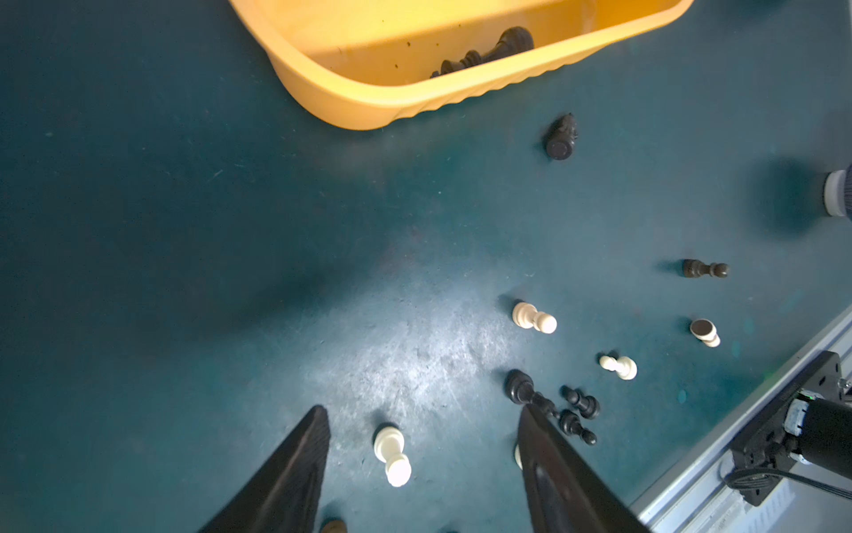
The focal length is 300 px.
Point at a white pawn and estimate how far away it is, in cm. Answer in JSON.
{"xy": [528, 317], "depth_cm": 19.1}
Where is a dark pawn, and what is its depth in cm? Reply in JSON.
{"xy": [696, 269], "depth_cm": 25.1}
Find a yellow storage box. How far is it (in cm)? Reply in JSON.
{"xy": [356, 56], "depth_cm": 15.8}
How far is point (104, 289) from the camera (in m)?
0.13
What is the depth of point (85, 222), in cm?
12.6
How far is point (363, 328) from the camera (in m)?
0.17
